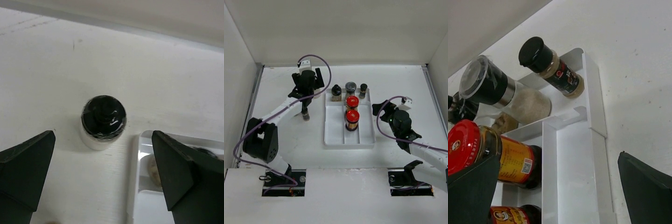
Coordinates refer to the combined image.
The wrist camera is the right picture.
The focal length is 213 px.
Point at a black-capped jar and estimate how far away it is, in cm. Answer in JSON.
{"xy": [548, 64], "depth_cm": 27.1}
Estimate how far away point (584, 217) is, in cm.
26.1
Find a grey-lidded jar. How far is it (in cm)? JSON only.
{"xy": [495, 86], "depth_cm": 27.4}
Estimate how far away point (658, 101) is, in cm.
25.7
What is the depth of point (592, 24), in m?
0.369
